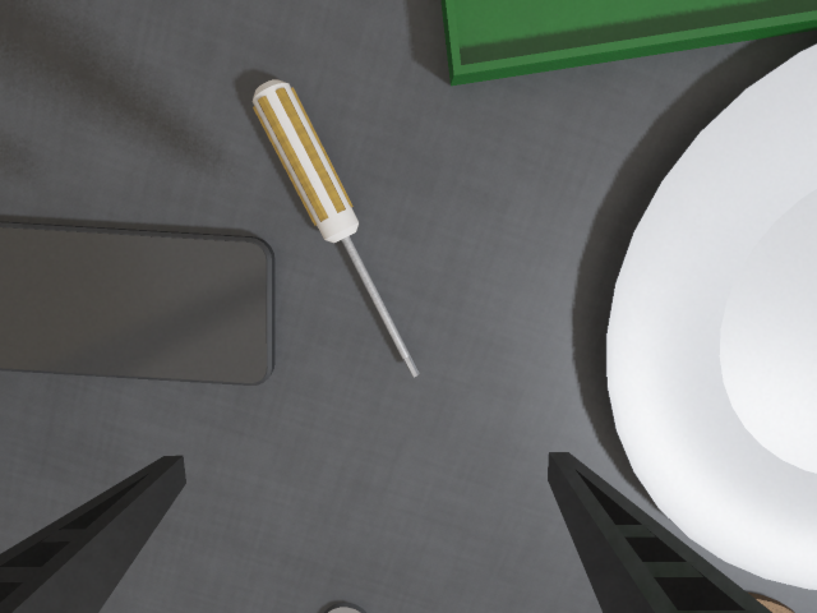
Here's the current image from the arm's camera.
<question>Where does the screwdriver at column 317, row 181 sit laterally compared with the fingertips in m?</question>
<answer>left by 0.029</answer>
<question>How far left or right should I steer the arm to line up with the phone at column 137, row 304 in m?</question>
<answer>left by 0.113</answer>
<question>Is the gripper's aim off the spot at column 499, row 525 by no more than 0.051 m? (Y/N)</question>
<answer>N.</answer>
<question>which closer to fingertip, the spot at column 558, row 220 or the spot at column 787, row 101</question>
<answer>spot at column 558, row 220</answer>
